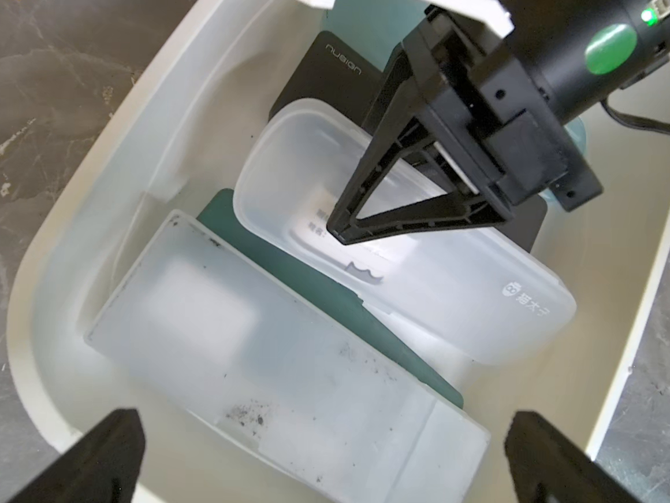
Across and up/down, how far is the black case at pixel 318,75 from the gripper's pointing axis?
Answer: right: 1 mm / up: 50 mm
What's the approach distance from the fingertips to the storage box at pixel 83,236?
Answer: 84 mm
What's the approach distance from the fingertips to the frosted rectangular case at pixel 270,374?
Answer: 77 mm
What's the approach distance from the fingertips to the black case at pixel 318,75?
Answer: 192 mm
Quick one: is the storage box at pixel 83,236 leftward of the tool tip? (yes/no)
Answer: yes
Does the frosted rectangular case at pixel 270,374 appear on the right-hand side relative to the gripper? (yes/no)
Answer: no
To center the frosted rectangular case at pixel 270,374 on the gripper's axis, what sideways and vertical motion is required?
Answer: left: 24 mm / down: 67 mm
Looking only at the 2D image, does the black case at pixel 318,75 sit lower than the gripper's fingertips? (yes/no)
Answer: no
